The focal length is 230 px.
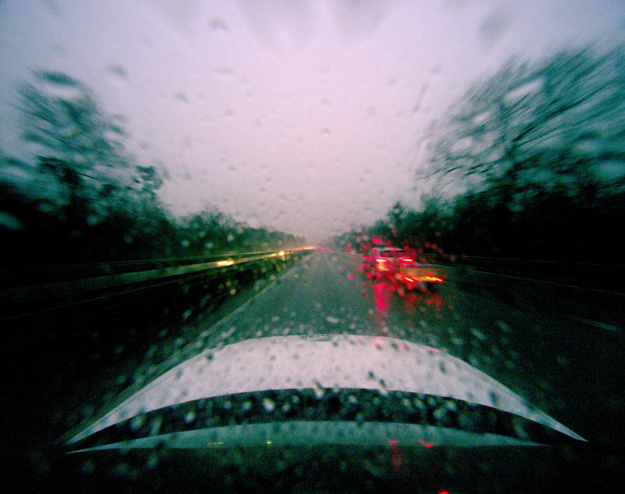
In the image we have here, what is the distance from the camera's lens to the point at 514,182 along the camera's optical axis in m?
27.3

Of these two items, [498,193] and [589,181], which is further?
[498,193]

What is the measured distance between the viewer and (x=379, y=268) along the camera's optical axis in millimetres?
10593

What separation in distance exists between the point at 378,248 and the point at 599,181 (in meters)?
24.3

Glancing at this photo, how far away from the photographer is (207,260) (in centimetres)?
838

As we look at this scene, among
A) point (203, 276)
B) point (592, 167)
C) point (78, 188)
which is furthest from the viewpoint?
point (78, 188)

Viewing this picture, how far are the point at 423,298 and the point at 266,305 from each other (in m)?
4.59

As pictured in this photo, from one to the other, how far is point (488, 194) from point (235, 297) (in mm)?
31007

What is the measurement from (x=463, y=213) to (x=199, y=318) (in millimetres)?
29490

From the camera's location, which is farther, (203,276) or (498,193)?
(498,193)

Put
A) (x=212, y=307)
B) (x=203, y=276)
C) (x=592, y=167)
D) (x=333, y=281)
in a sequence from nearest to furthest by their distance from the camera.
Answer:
(x=212, y=307) < (x=203, y=276) < (x=333, y=281) < (x=592, y=167)

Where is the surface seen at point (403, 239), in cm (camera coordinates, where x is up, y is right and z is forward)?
(28, 375, 1008)

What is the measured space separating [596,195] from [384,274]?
23856mm

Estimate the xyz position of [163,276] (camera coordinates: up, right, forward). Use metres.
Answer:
(-0.88, -4.45, 6.78)

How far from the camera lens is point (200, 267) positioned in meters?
8.05

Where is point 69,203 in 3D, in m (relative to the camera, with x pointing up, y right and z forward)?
(5.51, -32.89, 31.06)

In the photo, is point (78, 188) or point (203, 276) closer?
point (203, 276)

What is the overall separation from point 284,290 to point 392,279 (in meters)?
4.69

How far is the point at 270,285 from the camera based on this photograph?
31.7 feet

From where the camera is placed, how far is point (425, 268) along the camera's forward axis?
7.08m

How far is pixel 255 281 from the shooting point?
10.8 metres

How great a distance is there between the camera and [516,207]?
27.6 meters

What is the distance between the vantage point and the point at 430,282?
708 centimetres
